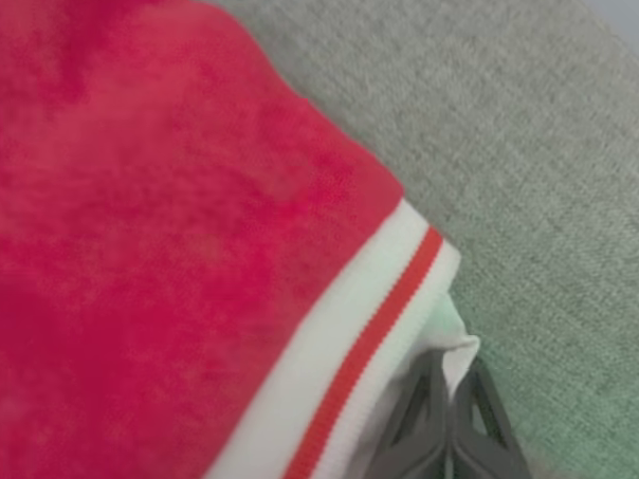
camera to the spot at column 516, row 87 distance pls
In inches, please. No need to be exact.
4 inches
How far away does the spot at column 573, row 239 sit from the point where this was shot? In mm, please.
102 millimeters
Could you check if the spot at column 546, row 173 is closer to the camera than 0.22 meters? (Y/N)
Y
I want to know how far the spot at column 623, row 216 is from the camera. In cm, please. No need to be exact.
10 centimeters
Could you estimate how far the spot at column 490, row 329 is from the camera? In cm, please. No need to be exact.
10 centimeters
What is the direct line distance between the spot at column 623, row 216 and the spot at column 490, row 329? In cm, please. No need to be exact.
4 centimeters
